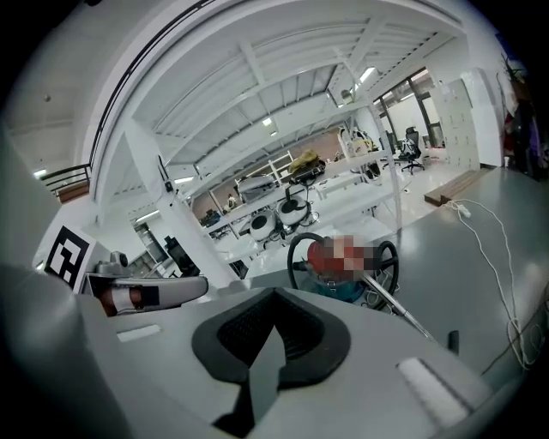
Which is further off, pixel (207, 152) or pixel (331, 176)?
pixel (207, 152)
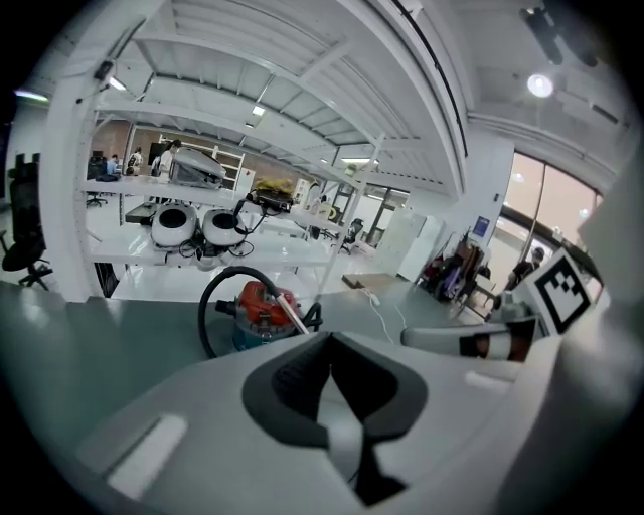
Which is further off, the vacuum at (260, 305) or pixel (384, 275)?
pixel (384, 275)
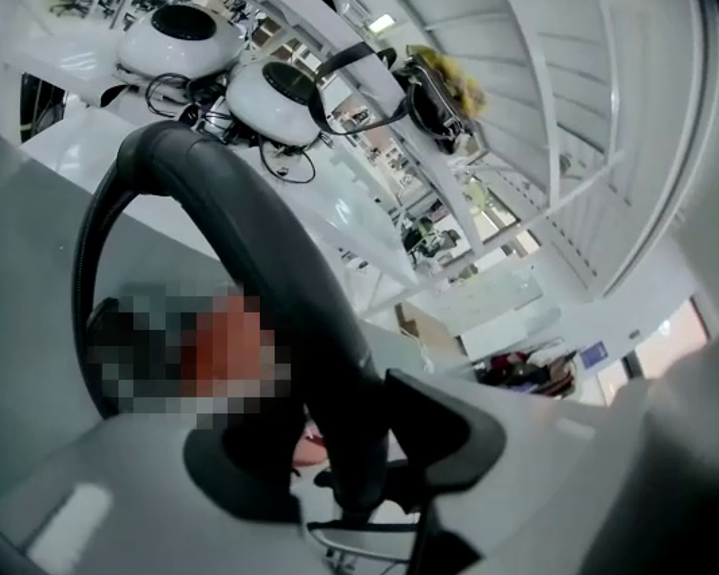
Which is further off, pixel (304, 198) or pixel (426, 265)?
pixel (426, 265)
